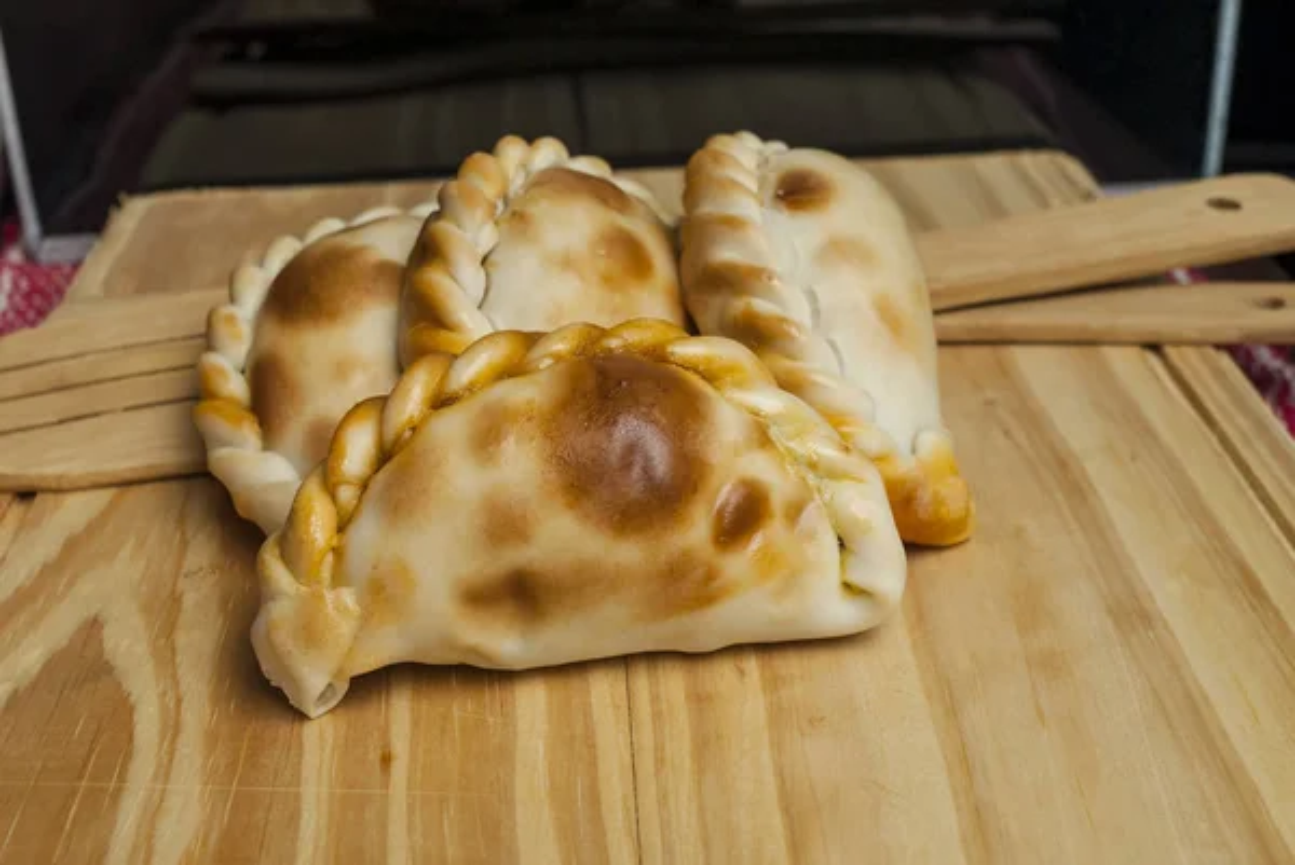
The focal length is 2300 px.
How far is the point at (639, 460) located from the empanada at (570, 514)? 1.8 centimeters
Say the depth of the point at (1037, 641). 48.8 centimeters
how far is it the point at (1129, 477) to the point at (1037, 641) 7.0 centimeters
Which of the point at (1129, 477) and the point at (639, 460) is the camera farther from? the point at (1129, 477)
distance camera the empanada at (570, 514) 45.7 centimeters
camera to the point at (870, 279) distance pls 52.0 centimeters
